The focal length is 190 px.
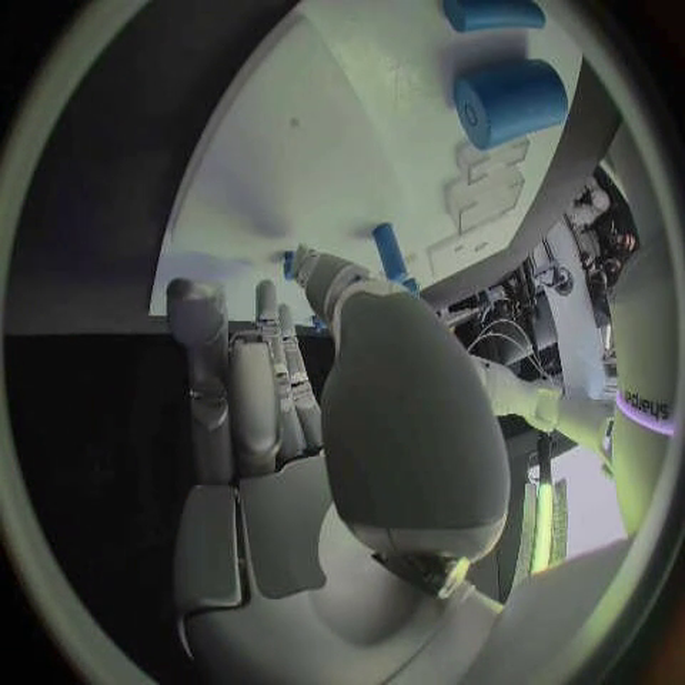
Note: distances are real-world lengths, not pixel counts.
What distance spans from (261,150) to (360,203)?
0.072m

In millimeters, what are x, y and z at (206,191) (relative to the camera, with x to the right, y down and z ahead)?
(-64, -58, 69)

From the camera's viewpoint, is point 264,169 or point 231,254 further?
point 231,254

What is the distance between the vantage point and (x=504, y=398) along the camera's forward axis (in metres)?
0.353

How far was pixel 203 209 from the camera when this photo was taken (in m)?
0.075

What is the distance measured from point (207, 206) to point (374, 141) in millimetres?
91

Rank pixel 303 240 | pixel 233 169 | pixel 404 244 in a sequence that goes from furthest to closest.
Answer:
1. pixel 404 244
2. pixel 303 240
3. pixel 233 169

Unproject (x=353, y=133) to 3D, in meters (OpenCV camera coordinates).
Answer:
(0.007, -0.081, 0.072)

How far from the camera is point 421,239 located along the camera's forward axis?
18.5 centimetres

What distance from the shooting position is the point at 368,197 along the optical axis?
116 millimetres

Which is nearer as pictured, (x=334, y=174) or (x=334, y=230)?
(x=334, y=174)

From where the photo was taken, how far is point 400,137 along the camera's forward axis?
0.082 m

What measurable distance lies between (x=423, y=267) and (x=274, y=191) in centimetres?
22.9

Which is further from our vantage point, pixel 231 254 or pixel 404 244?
pixel 404 244

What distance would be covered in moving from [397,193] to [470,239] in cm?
15.2

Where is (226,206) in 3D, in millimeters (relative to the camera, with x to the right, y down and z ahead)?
(-59, -57, 81)

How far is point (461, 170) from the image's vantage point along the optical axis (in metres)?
0.103

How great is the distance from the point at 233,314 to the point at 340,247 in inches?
5.70

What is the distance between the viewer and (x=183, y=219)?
0.073 meters

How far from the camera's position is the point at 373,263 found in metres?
0.199

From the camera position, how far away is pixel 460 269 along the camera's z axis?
1.023 ft

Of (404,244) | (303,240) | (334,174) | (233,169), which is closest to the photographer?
(233,169)

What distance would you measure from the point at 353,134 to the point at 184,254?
112 mm
